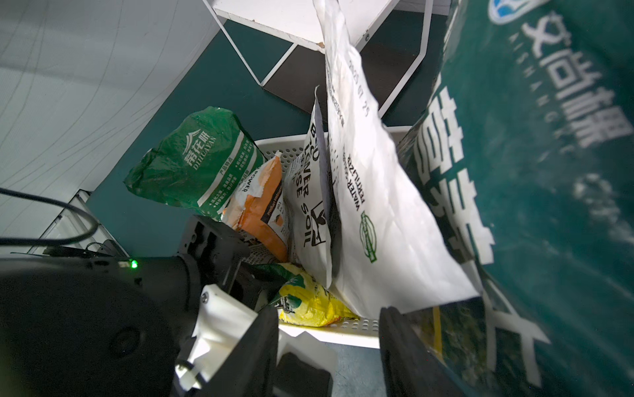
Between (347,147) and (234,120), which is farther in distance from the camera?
(234,120)

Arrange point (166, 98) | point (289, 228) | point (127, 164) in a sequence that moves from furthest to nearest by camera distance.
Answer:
point (166, 98) > point (127, 164) > point (289, 228)

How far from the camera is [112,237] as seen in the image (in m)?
0.501

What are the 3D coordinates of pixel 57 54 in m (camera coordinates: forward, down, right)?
(0.470, -0.278, -0.560)

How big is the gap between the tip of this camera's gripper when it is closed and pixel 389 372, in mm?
29

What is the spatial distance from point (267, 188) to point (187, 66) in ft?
2.075

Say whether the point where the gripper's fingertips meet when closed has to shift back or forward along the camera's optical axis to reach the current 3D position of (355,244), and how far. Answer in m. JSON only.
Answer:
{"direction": "forward", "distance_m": 0.049}

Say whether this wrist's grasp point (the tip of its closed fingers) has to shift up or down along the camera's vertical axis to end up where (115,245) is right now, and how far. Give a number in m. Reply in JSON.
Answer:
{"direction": "down", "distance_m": 0.051}

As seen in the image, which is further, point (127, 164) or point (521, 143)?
point (127, 164)

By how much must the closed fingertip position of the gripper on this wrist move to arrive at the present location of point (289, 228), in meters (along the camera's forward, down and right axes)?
(0.188, -0.012, -0.042)

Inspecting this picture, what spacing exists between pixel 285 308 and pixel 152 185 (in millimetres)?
187

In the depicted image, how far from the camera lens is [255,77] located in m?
0.547

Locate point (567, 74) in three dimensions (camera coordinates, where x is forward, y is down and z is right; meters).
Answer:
(0.060, -0.031, 0.067)

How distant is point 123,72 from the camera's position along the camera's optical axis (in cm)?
55.9

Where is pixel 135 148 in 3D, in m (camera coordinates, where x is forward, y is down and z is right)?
(0.594, -0.117, -0.501)

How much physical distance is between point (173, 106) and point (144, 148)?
0.131 metres

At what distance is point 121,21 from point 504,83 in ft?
2.541

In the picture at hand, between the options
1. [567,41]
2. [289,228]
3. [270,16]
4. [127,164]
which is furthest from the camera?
[127,164]

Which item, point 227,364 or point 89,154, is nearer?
point 227,364

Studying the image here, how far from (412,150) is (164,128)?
67.4cm

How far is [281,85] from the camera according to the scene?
51.9 cm

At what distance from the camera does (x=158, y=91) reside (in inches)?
24.74

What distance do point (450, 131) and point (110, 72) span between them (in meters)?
0.767

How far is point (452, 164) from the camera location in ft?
0.306

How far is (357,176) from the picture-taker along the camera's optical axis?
133 millimetres

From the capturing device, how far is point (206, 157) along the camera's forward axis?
263 millimetres

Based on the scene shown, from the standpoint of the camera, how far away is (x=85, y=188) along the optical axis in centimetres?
60.4
